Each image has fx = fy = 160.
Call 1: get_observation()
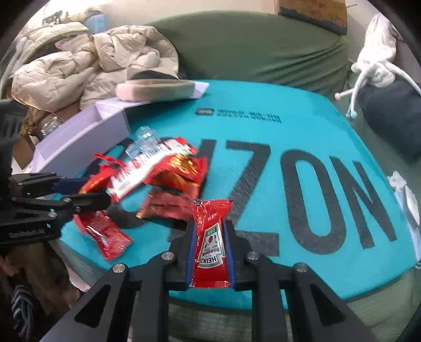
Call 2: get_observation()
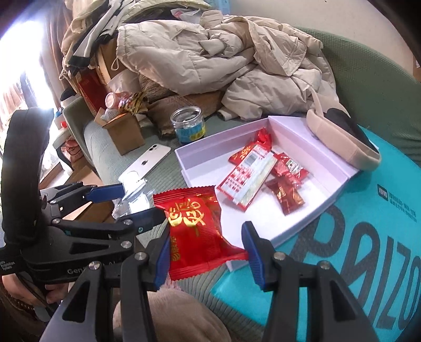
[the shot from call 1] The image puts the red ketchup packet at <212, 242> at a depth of 108 mm.
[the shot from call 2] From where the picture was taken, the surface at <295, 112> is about 436 mm away.
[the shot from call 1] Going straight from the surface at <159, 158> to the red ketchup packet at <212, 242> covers 158 mm.
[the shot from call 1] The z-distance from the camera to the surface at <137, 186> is 198 mm.
